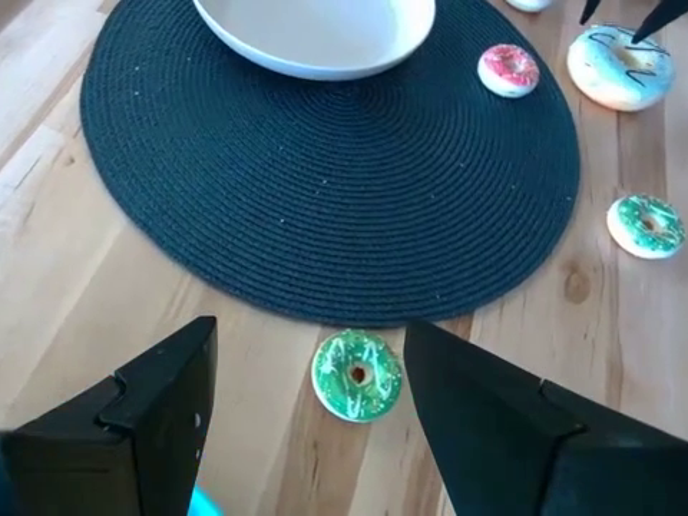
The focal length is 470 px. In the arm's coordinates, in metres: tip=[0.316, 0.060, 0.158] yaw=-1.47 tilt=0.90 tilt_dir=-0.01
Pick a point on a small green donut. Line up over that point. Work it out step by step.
Small green donut: pixel (356, 371)
Where the gripper would land: (260, 451)
Gap right in the image ≈ 0.051 m
Gap up in the image ≈ 0.040 m
Image right, in the arm's axes = (cos(yaw), sin(yaw)) = (cos(-1.47), sin(-1.47)) = (0.101, -0.995)
Image up, in the arm's axes = (-sin(yaw), cos(yaw)) = (0.995, 0.101)
Move = gap right · image right + gap up · image up = 0.051 · (0.101, -0.995) + 0.040 · (0.995, 0.101) = (0.045, -0.047) m
New position = tip + move = (0.316, 0.060) + (0.045, -0.047) = (0.361, 0.013) m
Length of the move = √(0.045² + (-0.047)²) = 0.065 m
Already lined up (within 0.02 m)? 0.065 ≥ 0.02, so no
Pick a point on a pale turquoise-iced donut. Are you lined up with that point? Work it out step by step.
Pale turquoise-iced donut: pixel (621, 72)
Where the gripper would land: (260, 451)
Gap right in the image ≈ 0.291 m
Gap up in the image ≈ 0.290 m
Image right, in the arm's axes = (cos(yaw), sin(yaw)) = (cos(-1.47), sin(-1.47)) = (0.101, -0.995)
Image up, in the arm's axes = (-sin(yaw), cos(yaw)) = (0.995, 0.101)
Move = gap right · image right + gap up · image up = 0.291 · (0.101, -0.995) + 0.290 · (0.995, 0.101) = (0.318, -0.260) m
New position = tip + move = (0.316, 0.060) + (0.318, -0.260) = (0.634, -0.200) m
Length of the move = √(0.318² + (-0.260)²) = 0.411 m
Lined up (within 0.02 m)? 0.411 ≥ 0.02, so no
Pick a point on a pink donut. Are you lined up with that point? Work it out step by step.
Pink donut: pixel (509, 70)
Where the gripper would land: (260, 451)
Gap right in the image ≈ 0.194 m
Gap up in the image ≈ 0.285 m
Image right, in the arm's axes = (cos(yaw), sin(yaw)) = (cos(-1.47), sin(-1.47)) = (0.101, -0.995)
Image up, in the arm's axes = (-sin(yaw), cos(yaw)) = (0.995, 0.101)
Move = gap right · image right + gap up · image up = 0.194 · (0.101, -0.995) + 0.285 · (0.995, 0.101) = (0.303, -0.164) m
New position = tip + move = (0.316, 0.060) + (0.303, -0.164) = (0.619, -0.104) m
Length of the move = √(0.303² + (-0.164)²) = 0.345 m
Lined up (within 0.02 m)? 0.345 ≥ 0.02, so no
